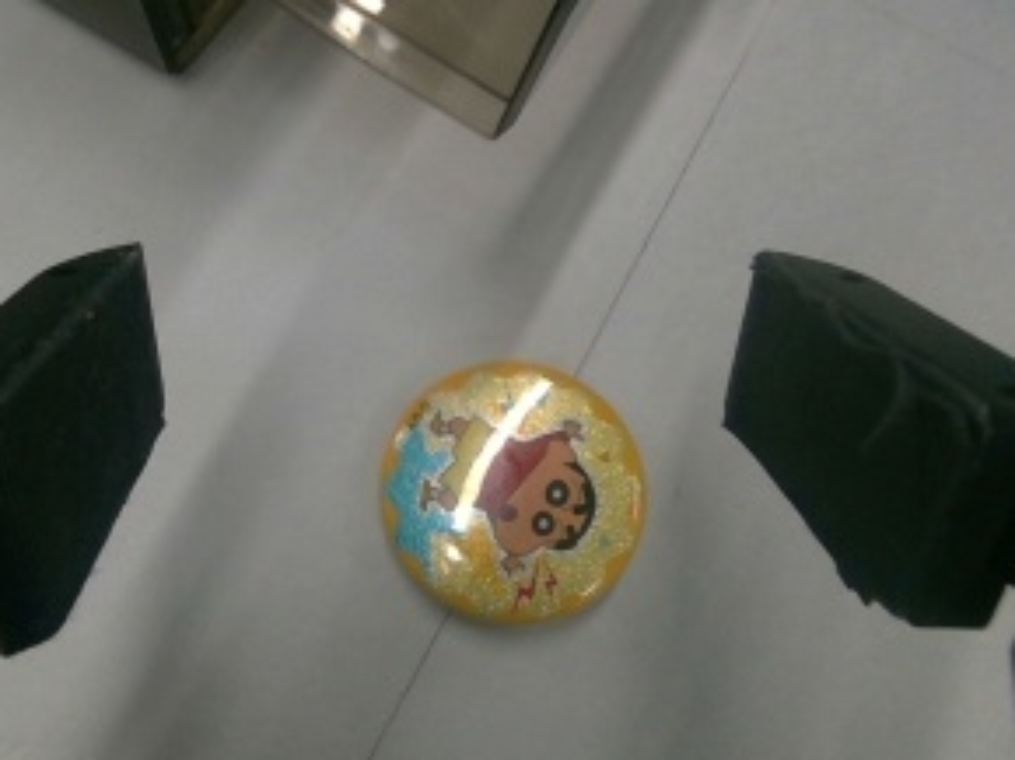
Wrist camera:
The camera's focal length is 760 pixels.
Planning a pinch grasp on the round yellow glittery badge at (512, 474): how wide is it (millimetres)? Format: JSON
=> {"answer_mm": 43}
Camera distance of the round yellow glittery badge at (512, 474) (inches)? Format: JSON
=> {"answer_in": 4.9}
